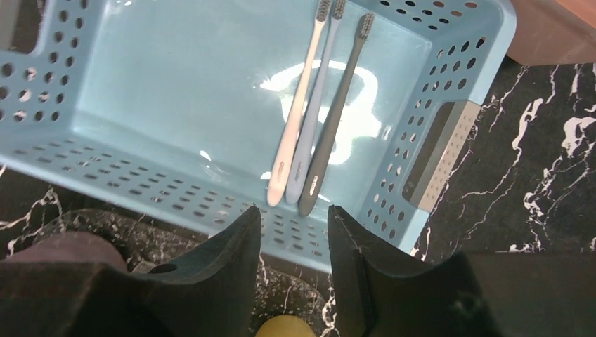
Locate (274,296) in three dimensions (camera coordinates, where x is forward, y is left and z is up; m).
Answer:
(0.305, 0.024, -0.125)

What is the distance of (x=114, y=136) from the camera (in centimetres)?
26.0

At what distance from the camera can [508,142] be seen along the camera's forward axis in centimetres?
29.4

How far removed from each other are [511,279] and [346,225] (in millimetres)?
78

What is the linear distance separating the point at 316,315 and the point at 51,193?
0.28 m

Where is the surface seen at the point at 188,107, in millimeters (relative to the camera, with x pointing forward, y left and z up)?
(261, 94, 55)

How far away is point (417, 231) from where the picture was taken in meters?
0.21

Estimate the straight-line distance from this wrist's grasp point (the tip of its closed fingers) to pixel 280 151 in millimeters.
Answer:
128

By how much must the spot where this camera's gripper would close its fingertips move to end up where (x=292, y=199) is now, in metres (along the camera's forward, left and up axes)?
(0.129, -0.003, -0.007)

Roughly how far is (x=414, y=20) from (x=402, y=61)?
0.03 m

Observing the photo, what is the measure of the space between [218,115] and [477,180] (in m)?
0.26

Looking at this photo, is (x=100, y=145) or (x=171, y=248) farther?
(x=171, y=248)

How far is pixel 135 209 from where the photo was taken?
19.3 cm

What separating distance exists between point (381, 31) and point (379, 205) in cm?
15.0

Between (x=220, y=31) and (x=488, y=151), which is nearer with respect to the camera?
(x=220, y=31)

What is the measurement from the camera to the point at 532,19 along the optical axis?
205mm

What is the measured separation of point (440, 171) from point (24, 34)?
281 millimetres

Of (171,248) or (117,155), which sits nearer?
(117,155)

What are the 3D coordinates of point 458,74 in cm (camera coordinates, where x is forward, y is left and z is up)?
(21.7, -11.5, 7.0)

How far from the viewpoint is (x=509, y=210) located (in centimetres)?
30.8

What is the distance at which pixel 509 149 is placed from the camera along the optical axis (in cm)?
29.6

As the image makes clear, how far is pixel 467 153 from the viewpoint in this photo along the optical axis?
11.54 inches

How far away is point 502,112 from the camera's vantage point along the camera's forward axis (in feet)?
0.94

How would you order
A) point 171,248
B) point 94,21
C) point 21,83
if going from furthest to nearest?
point 171,248, point 94,21, point 21,83

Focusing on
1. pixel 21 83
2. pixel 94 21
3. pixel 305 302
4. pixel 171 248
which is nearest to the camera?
pixel 21 83

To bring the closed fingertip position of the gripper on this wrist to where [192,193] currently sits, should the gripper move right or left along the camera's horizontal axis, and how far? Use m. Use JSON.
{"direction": "left", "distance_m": 0.075}

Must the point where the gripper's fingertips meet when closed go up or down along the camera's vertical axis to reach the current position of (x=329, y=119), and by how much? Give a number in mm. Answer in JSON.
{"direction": "up", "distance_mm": 64}
